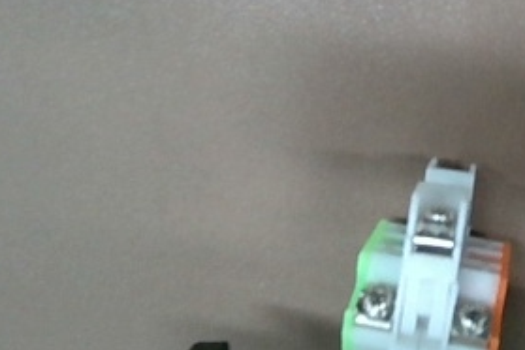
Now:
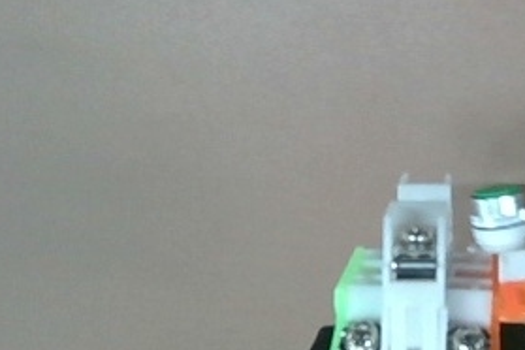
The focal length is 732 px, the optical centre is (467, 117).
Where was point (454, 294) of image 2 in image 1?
moved
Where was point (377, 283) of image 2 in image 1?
moved
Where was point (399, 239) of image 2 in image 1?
moved
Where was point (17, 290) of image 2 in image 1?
out of view
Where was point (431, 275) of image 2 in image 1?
moved
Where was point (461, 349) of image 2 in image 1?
moved
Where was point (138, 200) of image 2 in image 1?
[23, 208]
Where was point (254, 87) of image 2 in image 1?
out of view
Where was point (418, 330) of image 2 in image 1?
moved
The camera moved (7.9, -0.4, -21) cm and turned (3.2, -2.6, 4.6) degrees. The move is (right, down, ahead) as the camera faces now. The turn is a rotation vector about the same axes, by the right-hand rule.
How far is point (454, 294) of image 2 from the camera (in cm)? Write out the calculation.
In image 1: it moved, so can't triangulate
Estimated depth ≈ 13.7 cm
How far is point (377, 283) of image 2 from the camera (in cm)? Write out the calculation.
In image 1: it moved, so can't triangulate
Estimated depth ≈ 13.6 cm
